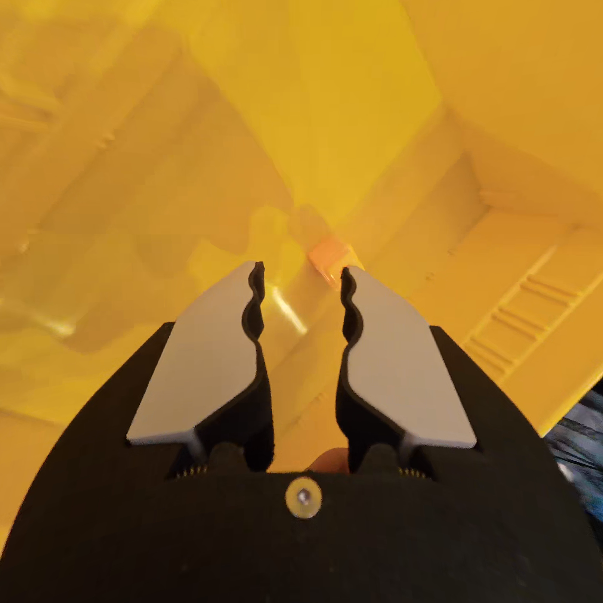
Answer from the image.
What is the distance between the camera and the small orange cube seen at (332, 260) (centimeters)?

~16.1cm.

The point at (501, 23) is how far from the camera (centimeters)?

~11.1cm.

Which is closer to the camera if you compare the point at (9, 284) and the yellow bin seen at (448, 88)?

The point at (9, 284).

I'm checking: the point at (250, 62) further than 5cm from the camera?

Yes.

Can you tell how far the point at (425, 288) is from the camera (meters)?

~0.208m.

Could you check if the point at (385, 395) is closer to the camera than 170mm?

Yes.

